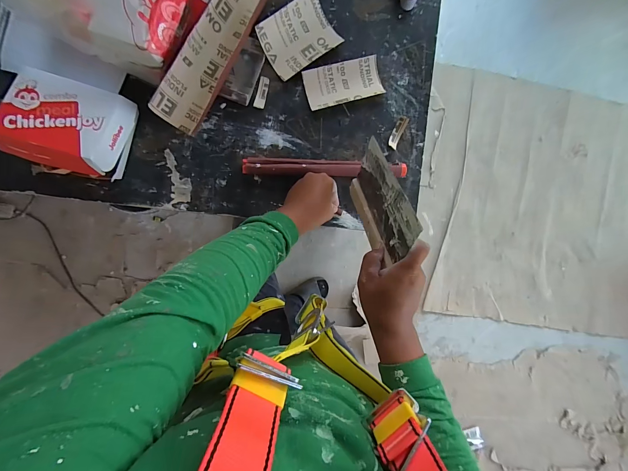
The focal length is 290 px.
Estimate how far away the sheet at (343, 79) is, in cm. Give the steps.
Endpoints: (305, 92), (378, 73)
True size ≈ 15.0 cm
Size in pixels = √((378 - 305)² + (92 - 73)²) = 75 px
Depth = focal length × true size / size in pixels = 290 × 15.0 / 75 = 58.0 cm
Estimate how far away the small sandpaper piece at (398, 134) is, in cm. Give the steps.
Endpoints: (405, 116), (390, 148)
True size ≈ 7.1 cm
Size in pixels = √((405 - 390)² + (148 - 116)²) = 35 px
Depth = focal length × true size / size in pixels = 290 × 7.1 / 35 = 58.8 cm
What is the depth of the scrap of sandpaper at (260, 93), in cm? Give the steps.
Endpoints: (266, 77), (257, 108)
True size ≈ 6.4 cm
Size in pixels = √((266 - 257)² + (108 - 77)²) = 32 px
Depth = focal length × true size / size in pixels = 290 × 6.4 / 32 = 58.0 cm
